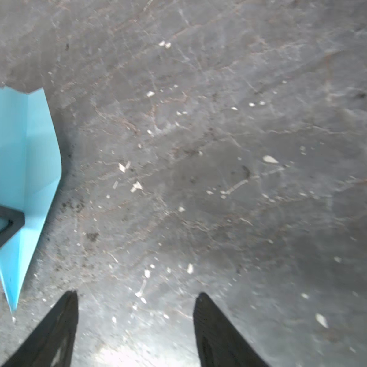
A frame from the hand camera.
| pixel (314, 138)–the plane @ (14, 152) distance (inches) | 10.1 |
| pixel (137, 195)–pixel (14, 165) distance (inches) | 4.9 |
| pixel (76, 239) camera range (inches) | 7.4 |
